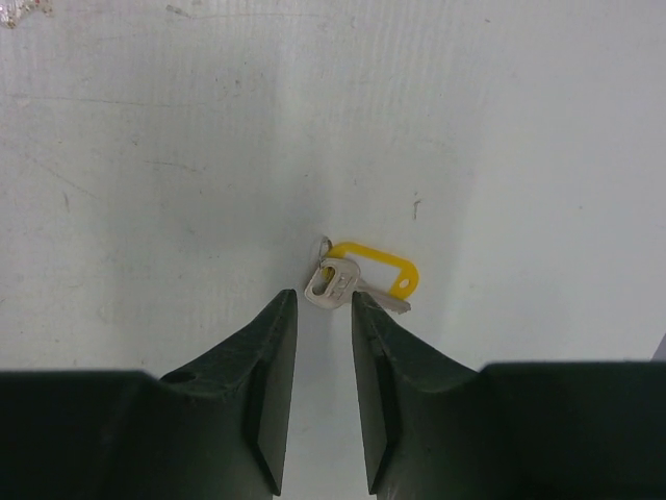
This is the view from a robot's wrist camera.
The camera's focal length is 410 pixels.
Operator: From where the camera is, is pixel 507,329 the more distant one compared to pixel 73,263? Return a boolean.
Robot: true
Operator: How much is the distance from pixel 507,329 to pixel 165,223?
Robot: 181 millimetres
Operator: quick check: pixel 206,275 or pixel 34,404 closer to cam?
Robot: pixel 34,404
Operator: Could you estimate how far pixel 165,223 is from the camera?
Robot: 152 millimetres
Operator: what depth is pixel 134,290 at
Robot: 159 millimetres
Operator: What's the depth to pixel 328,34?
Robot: 141 millimetres
